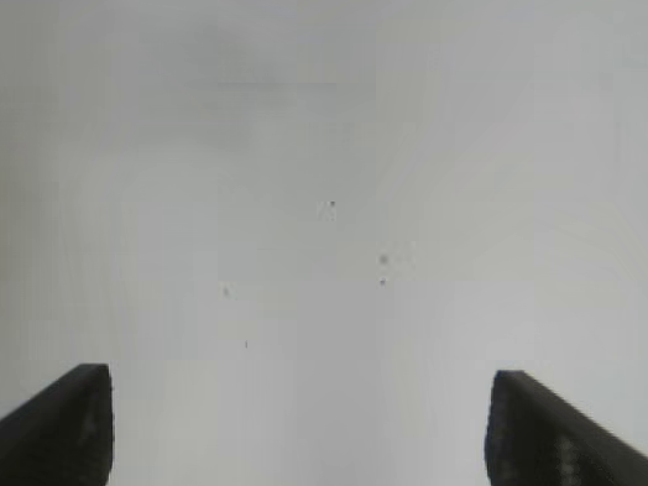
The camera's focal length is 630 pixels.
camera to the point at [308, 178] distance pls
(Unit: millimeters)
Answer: It's roughly 348 mm from the lens.
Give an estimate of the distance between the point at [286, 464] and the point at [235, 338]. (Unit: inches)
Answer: They're about 3.1 in apart.
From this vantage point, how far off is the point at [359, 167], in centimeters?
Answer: Approximately 34.7 cm.
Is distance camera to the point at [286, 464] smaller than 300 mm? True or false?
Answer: False.
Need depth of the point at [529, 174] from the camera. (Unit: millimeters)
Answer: 344 mm.
